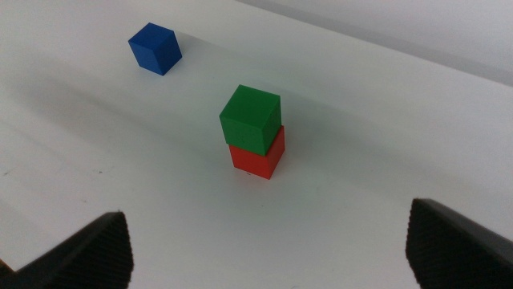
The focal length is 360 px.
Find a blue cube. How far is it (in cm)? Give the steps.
Position in the image: (156, 48)
Opposite edges: (138, 64), (174, 32)
Apparent size = √((174 − 138)² + (64 − 32)²) = 48 px
Real size ≈ 7.5 cm
Distance from the camera = focal length × real size ÷ apparent size = 360 × 7.5 ÷ 48 = 56.2 cm
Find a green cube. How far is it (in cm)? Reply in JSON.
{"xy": [250, 117], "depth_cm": 37.8}
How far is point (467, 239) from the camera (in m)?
0.09
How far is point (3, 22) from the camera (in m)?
0.66
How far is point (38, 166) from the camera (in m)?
0.48
